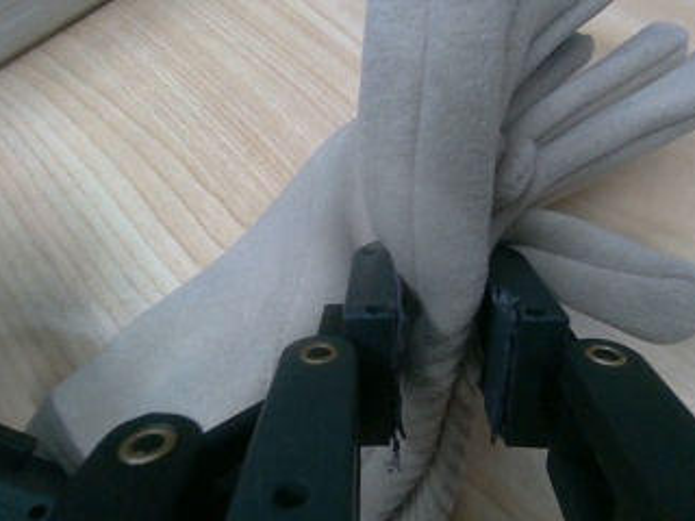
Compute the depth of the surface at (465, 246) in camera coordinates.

Approximately 8.1 cm.

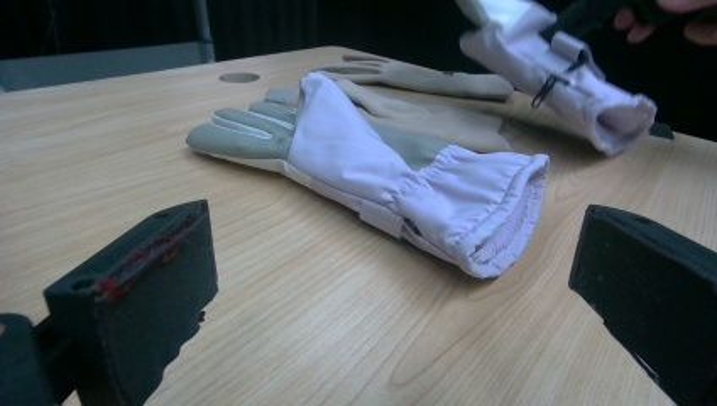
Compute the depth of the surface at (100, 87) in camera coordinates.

Approximately 40.5 cm.

